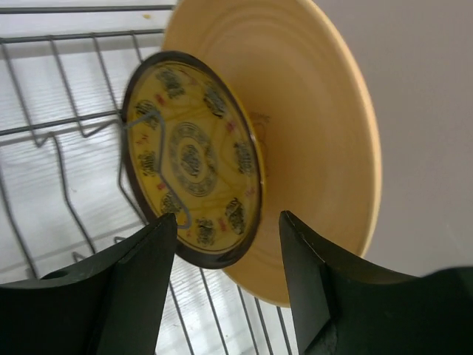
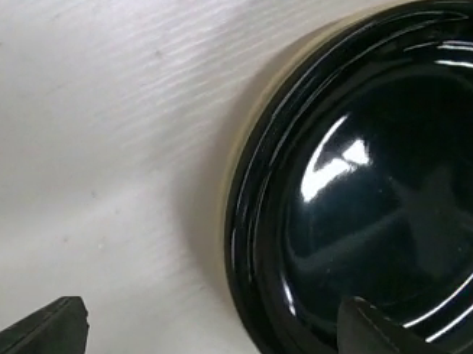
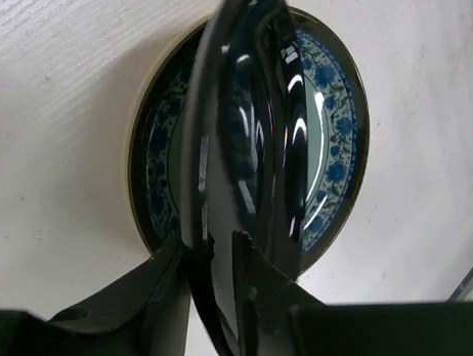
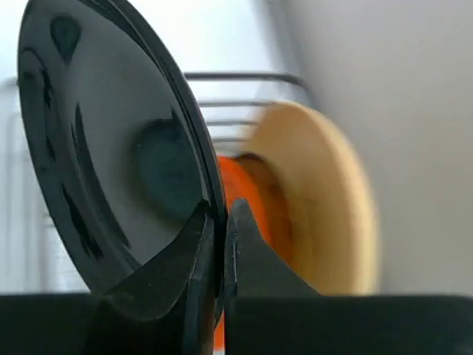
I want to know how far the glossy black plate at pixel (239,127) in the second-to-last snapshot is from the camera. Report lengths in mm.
~158 mm
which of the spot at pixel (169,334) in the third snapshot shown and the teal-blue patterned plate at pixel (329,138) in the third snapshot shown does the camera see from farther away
The teal-blue patterned plate at pixel (329,138) in the third snapshot shown
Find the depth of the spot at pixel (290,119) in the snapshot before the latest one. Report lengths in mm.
~188 mm
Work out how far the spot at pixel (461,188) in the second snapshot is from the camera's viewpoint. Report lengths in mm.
~226 mm
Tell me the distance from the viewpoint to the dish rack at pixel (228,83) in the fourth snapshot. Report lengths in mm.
~511 mm
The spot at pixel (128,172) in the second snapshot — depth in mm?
~193 mm
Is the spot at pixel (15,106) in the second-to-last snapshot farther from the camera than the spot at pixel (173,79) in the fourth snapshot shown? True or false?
True
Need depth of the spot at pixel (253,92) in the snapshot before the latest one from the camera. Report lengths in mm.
~162 mm
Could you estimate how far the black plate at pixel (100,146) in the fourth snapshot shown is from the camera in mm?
~183 mm
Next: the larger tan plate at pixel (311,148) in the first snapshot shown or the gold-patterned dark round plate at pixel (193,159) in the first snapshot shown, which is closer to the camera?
The larger tan plate
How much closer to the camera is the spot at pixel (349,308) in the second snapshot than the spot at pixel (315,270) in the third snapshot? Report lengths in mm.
148 mm
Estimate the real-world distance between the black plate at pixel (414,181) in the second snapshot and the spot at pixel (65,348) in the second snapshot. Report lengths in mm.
~146 mm
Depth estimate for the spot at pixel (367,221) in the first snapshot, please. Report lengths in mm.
~118 mm
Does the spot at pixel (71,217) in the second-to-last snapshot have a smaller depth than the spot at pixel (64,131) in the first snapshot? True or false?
True
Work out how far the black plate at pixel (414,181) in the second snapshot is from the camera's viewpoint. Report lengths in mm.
~219 mm
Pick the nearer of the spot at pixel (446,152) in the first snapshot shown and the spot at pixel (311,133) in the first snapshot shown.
The spot at pixel (311,133) in the first snapshot shown
